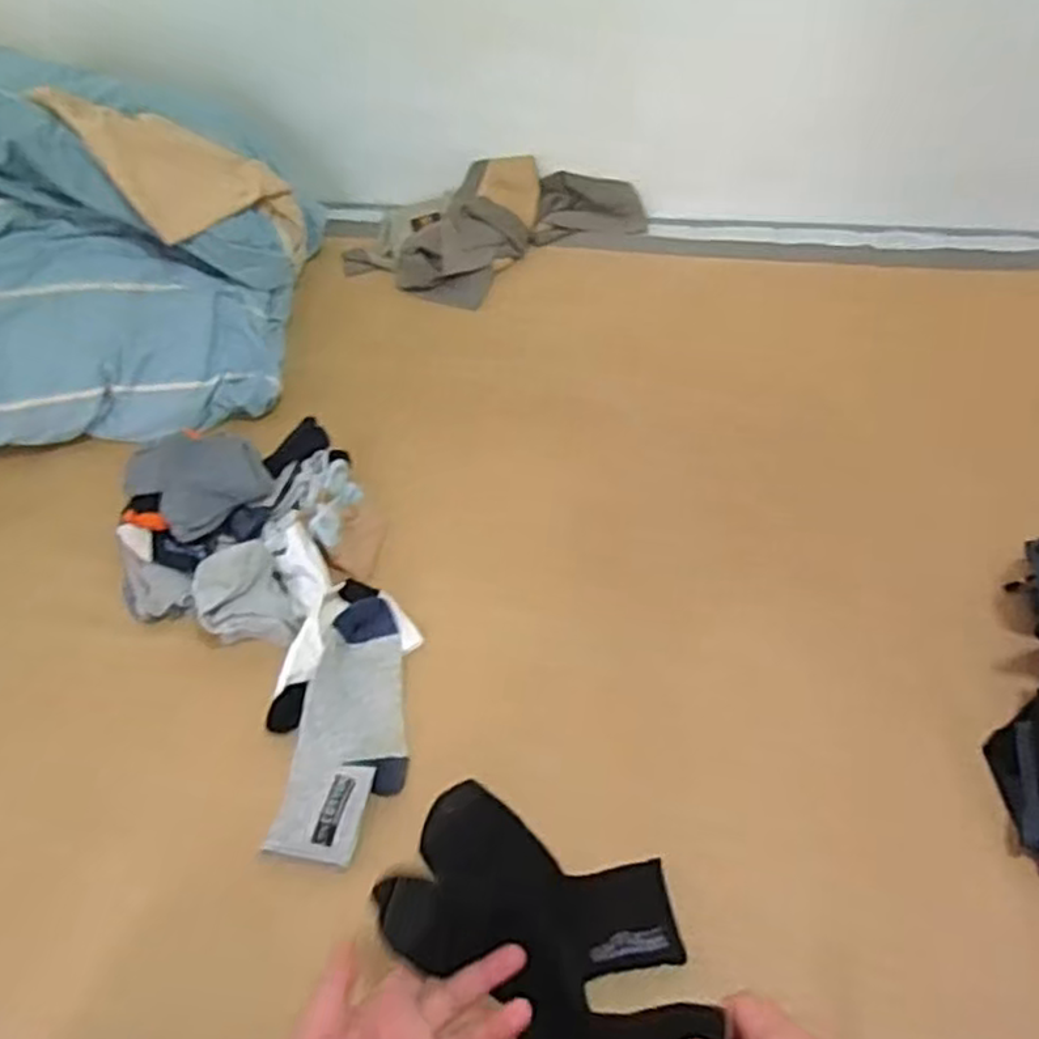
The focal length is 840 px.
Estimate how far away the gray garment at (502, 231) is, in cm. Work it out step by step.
Endpoints: (344, 260), (648, 219)
Physical size: about 45.9 cm
Size in pixels = sqrt((648 - 344)^2 + (260 - 219)^2) = 307 px
Distance from the camera = focal length * physical size / size in pixels = 840 * 45.9 / 307 = 125.6 cm
